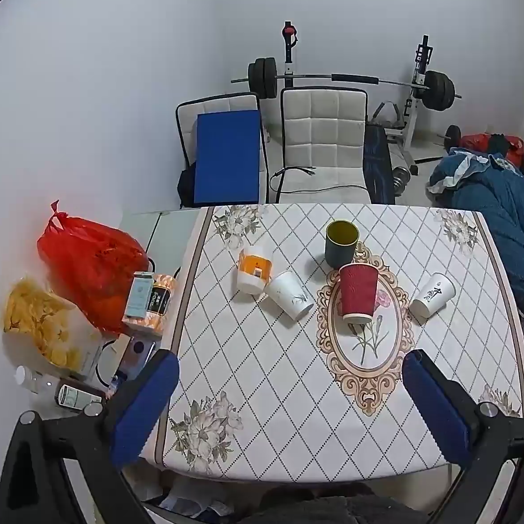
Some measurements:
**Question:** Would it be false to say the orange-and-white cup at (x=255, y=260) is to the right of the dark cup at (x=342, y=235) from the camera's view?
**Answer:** yes

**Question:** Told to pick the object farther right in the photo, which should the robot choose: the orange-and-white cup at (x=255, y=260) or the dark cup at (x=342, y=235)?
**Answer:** the dark cup

